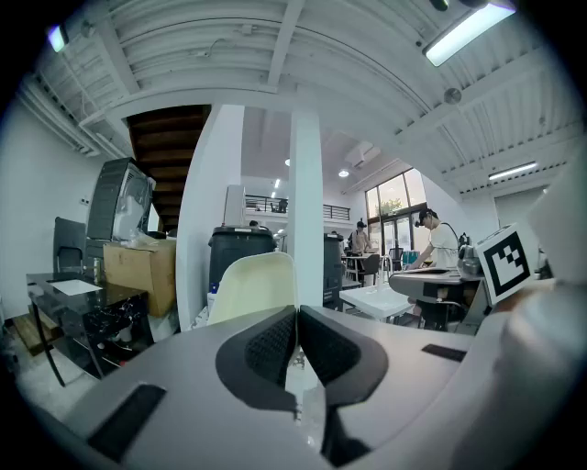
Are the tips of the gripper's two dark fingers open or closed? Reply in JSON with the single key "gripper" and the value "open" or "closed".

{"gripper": "closed"}

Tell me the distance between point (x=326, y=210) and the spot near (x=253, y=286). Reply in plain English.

About 615 centimeters.

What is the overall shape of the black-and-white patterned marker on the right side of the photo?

Square

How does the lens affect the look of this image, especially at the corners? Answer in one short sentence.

The wide-angle lens bends straight lines and leaves the corners dark.

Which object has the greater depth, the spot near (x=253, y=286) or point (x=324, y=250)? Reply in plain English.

point (x=324, y=250)

